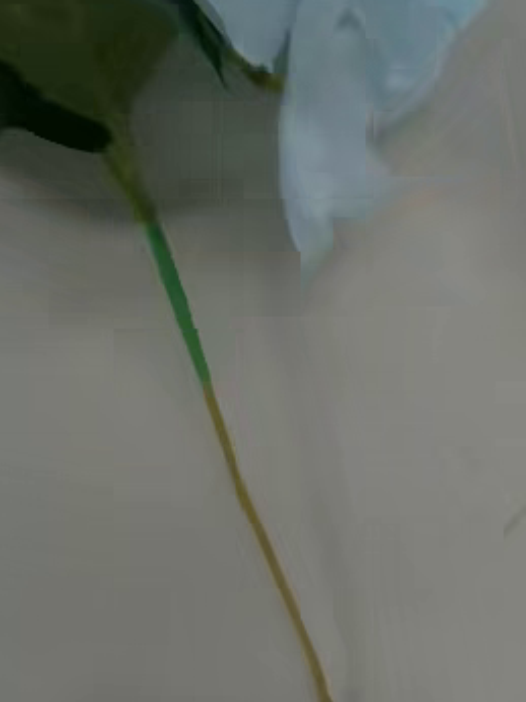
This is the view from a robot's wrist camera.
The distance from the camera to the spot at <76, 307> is 26 cm.
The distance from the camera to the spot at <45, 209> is 26 cm.
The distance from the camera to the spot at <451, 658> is 24 cm.
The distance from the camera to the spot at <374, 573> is 24 cm.
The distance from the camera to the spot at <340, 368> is 23 cm.
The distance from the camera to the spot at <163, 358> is 26 cm.
